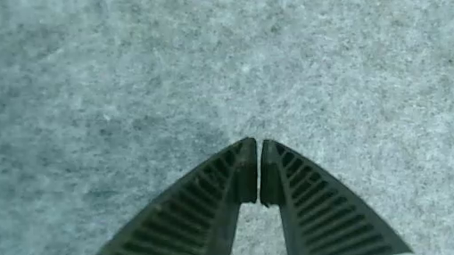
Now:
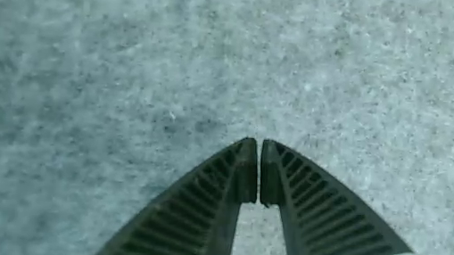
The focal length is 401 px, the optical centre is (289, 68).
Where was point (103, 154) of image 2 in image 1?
[38, 167]
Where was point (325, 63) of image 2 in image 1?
[261, 42]
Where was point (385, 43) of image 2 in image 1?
[322, 13]
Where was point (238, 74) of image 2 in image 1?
[171, 65]
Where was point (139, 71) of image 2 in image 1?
[65, 77]
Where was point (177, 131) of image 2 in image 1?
[114, 132]
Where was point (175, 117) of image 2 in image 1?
[109, 118]
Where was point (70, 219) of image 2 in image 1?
[12, 238]
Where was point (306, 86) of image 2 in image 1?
[244, 67]
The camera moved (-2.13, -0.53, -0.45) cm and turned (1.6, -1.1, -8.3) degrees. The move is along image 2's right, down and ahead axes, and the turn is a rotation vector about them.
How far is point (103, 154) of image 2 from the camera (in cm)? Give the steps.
Match in image 1: (38, 167)
Lens distortion: small
Corrected for the turn = (38, 167) rotated by (-1.6, 1.1, 8.3) degrees = (35, 141)
Disparity in x = 35 - 103 = -68 px
Pixels from centre = 35 - 289 = -254 px
Depth = (focal length · move right - pixels from centre · move ahead) / disparity = (401 · (-2.13) - (-254) · (-0.45)) / (-68) = (-854.13 - 114.3) / (-68) = -968.43 / (-68) = 14.2 cm
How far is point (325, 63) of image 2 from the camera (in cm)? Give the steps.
Match in image 1: (261, 42)
Lens distortion: small
Corrected for the turn = (261, 42) rotated by (-1.6, 1.1, 8.3) degrees = (272, 50)
Disparity in x = 272 - 325 = -53 px
Pixels from centre = 272 - 289 = -17 px
Depth = (focal length · move right - pixels from centre · move ahead) / disparity = (401 · (-2.13) - (-17) · (-0.45)) / (-53) = (-854.13 - 7.65) / (-53) = -861.78 / (-53) = 16.3 cm
